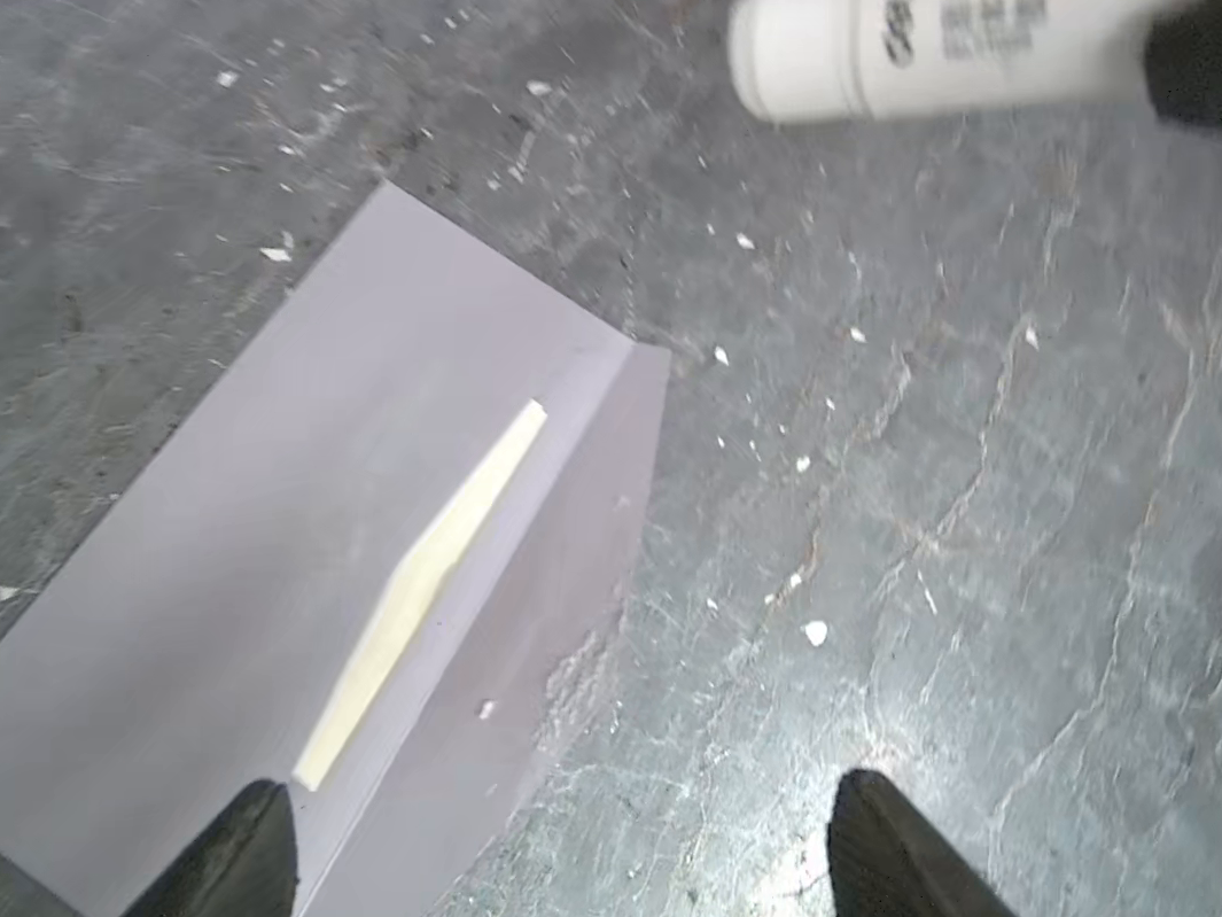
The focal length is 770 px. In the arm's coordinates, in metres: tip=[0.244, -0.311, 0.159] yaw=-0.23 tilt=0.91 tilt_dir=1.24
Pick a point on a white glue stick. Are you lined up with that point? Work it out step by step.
White glue stick: at (997, 9)
Going straight down, the gripper lands at: (489, 795)
Error right in the image ≈ 0.057 m
Error up in the image ≈ 0.095 m
Image right, in the arm's axes = (cos(yaw), sin(yaw)) = (cos(-0.23), sin(-0.23)) = (0.974, -0.228)
Image up, in the arm's axes = (-sin(yaw), cos(yaw)) = (0.228, 0.974)
Move = error right × image right + error up × image up = 0.057 × (0.974, -0.228) + 0.095 × (0.228, 0.974) = (0.077, 0.080) m
Goal = tip + move = (0.244, -0.311) + (0.077, 0.080) = (0.321, -0.231) m
Length of the move = √(0.077² + 0.080²) = 0.111 m
Lined up (within 0.02 m)? 0.111 ≥ 0.02, so no
